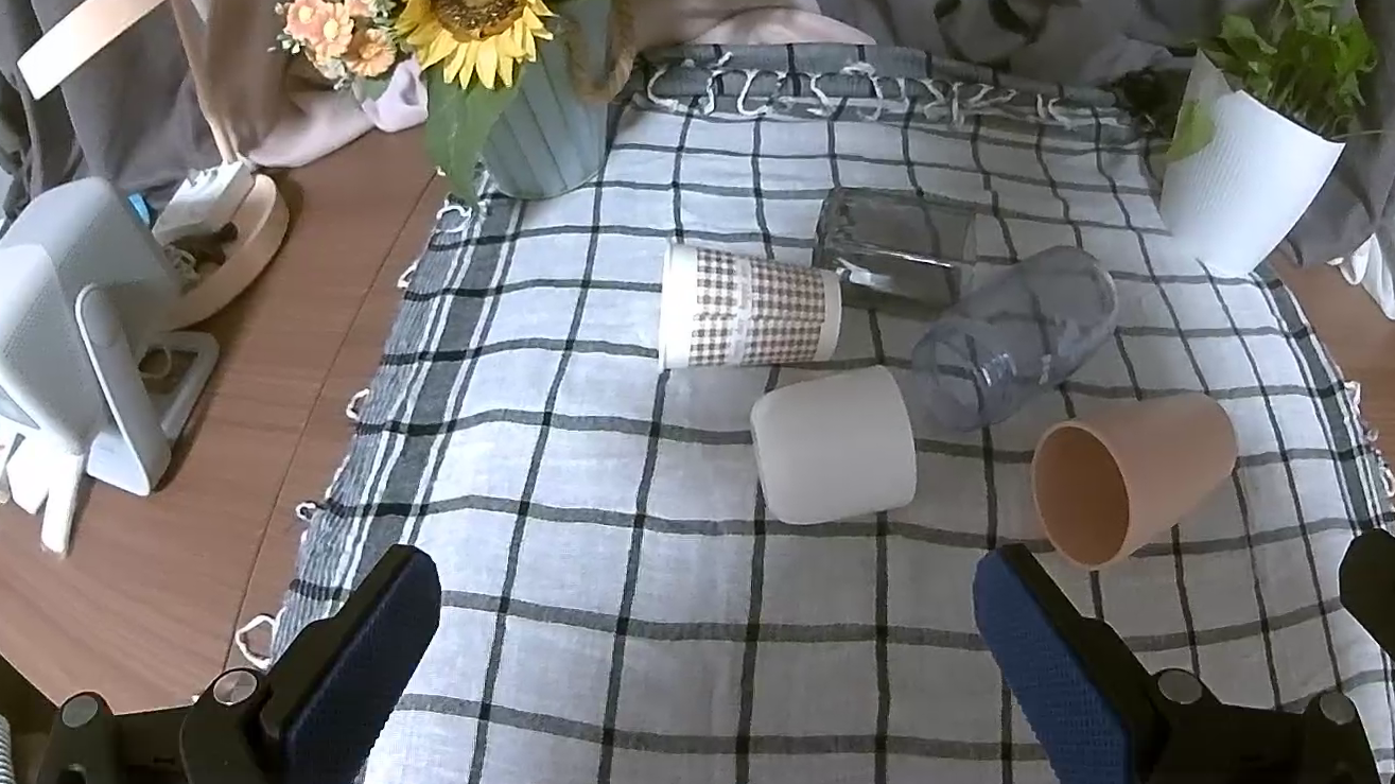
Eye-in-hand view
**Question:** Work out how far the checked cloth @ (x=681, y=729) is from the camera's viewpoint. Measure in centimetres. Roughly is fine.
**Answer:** about 26 centimetres

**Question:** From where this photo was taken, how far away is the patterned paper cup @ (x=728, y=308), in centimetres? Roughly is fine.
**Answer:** about 33 centimetres

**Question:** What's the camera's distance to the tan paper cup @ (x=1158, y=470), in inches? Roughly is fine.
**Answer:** about 10 inches

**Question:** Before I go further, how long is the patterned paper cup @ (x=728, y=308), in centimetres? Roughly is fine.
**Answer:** about 9 centimetres

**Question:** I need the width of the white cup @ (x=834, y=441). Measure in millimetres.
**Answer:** about 69 millimetres

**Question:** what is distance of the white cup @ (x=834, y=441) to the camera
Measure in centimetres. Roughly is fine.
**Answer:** about 28 centimetres

